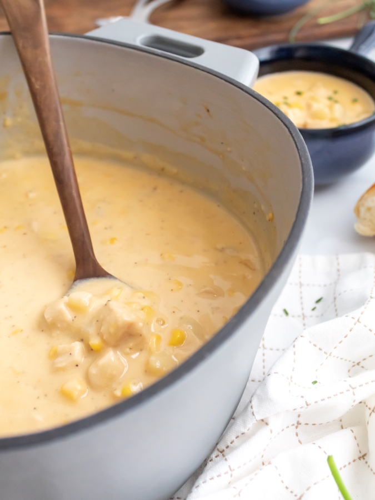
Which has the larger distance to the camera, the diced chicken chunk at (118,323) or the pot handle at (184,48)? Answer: the pot handle
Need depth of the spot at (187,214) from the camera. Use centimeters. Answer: 53.6 cm
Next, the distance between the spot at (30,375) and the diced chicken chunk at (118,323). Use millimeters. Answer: 57 mm
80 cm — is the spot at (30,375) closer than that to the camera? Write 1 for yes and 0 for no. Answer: 1
